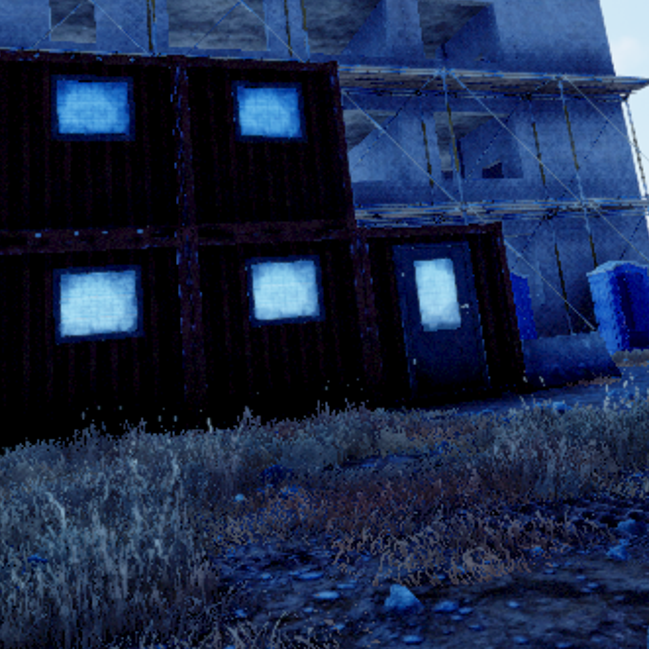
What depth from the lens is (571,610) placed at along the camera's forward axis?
2.51 m

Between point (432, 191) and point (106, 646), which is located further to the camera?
point (432, 191)

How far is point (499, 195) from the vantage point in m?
19.4

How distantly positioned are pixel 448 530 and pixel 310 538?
73cm

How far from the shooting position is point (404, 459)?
560cm

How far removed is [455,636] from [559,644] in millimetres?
333

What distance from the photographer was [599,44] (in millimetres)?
21176

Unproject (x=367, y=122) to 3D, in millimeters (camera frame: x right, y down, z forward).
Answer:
(1472, -6974, 20536)

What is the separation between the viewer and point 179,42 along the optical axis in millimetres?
21140

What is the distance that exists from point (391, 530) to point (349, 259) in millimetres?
5862

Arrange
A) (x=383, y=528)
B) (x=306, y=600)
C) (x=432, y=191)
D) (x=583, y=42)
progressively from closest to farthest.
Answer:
(x=306, y=600) → (x=383, y=528) → (x=432, y=191) → (x=583, y=42)

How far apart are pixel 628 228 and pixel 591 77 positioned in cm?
521

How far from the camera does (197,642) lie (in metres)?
2.52

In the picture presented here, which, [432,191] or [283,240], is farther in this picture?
[432,191]

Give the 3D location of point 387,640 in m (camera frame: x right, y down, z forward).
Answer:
(0.21, 1.05, 2.41)

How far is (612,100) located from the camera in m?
20.8

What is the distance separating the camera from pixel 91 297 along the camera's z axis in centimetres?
790

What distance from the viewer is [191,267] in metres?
8.25

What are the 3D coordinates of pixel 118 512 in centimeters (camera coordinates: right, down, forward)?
(-132, 114, 422)

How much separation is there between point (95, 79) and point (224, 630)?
24.8 feet

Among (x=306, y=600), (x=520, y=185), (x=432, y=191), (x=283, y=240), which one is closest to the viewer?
(x=306, y=600)

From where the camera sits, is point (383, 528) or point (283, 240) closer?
point (383, 528)

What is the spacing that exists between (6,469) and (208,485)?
8.96 ft
